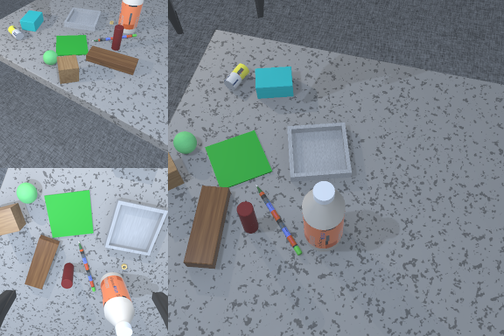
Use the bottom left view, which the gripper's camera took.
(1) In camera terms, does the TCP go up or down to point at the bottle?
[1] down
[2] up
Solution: 1
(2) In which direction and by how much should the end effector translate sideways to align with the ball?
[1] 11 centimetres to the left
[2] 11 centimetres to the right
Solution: 1
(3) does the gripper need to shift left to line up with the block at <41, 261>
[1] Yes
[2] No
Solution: 1
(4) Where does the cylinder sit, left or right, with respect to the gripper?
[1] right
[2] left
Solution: 2
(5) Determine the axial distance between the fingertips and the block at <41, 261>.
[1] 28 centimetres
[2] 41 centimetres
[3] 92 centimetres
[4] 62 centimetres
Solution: 1
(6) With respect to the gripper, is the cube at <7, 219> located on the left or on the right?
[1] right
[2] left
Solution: 2
